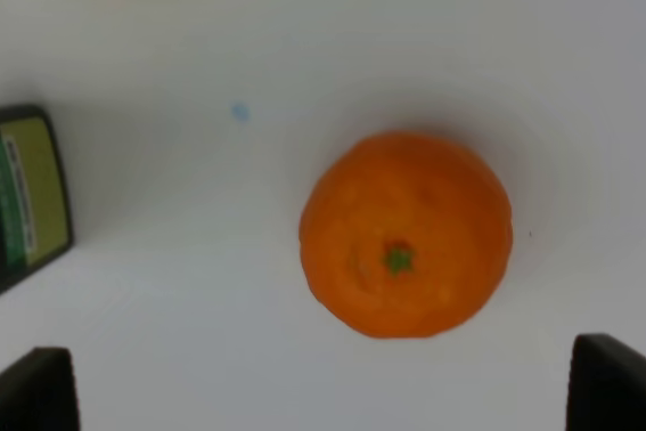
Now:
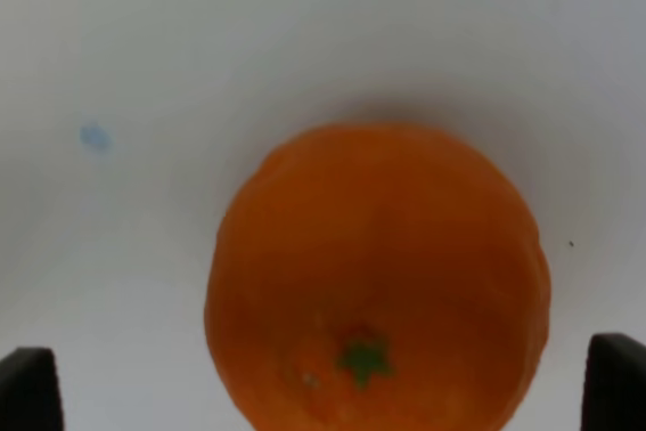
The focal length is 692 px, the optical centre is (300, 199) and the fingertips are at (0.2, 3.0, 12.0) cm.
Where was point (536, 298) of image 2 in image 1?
[502, 246]
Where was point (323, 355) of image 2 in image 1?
[374, 254]
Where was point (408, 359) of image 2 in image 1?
[423, 265]
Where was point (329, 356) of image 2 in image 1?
[378, 255]
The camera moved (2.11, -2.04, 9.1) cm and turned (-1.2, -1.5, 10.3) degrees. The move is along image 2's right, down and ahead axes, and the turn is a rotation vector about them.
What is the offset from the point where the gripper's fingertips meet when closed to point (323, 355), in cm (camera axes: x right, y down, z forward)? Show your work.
Match in image 1: (374, 254)
Lens distortion: small
Corrected for the turn = (374, 254) rotated by (1.2, 1.5, -10.3) degrees = (400, 224)
Parallax in y = 224 - 355 = -131 px
Pixels from centre = 224 - 199 = 25 px
Depth = (focal length * move down - pixels from centre * move ahead) / parallax = (692 * (-2.04) - 25 * 9.1) / (-131) = (-1411.68 - 227.5) / (-131) = -1639.18 / (-131) = 12.5 cm
Right of the camera = (x - centre x) * depth / focal length = (323 - 300) * 12.5 / 692 = 0.4 cm
Down from the camera = (y - centre y) * depth / focal length = (355 - 199) * 12.5 / 692 = 2.8 cm
From the fingertips = (right, down, depth) - fingertips = (0.4, 2.8, 12.5) - (0.2, 3.0, 12.0) = (0.2, -0.2, 0.5) cm
If I closed now, would that point be between the fingertips? maybe
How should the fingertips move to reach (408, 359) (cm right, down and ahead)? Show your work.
Match in image 1: (423, 265)
Lens distortion: small
Corrected for the turn = (423, 265) rotated by (1.2, 1.5, -10.3) degrees = (450, 226)
Parallax in y = 226 - 359 = -133 px
Pixels from centre = 226 - 199 = 27 px
Depth = (focal length * move down - pixels from centre * move ahead) / parallax = (692 * (-2.04) - 27 * 9.1) / (-133) = (-1411.68 - 245.7) / (-133) = -1657.38 / (-133) = 12.5 cm
Right of the camera = (x - centre x) * depth / focal length = (408 - 300) * 12.5 / 692 = 2.0 cm
Down from the camera = (y - centre y) * depth / focal length = (359 - 199) * 12.5 / 692 = 2.9 cm
From the fingertips = (right, down, depth) - fingertips = (2.0, 2.9, 12.5) - (0.2, 3.0, 12.0) = (1.8, -0.1, 0.5) cm
If I closed now, would that point be between the fingertips? yes
